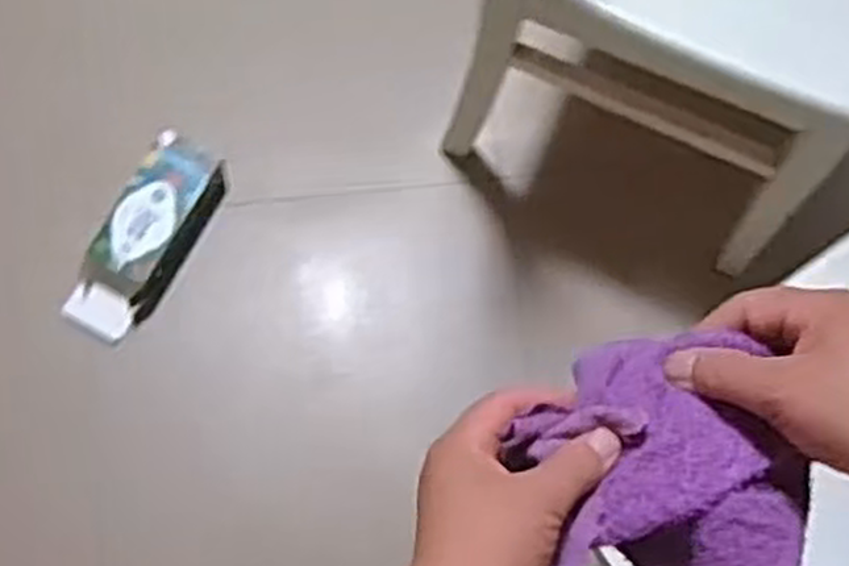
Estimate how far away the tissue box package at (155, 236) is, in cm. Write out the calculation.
Opposite edges: (200, 148), (90, 333)
Physical span ≈ 29.6 cm
Apparent span = √((200 − 90)² + (333 − 148)²) = 215 px
Focal length ≈ 1030 px
Depth = focal length × physical span ÷ apparent span = 1030 × 29.6 ÷ 215 = 141.8 cm
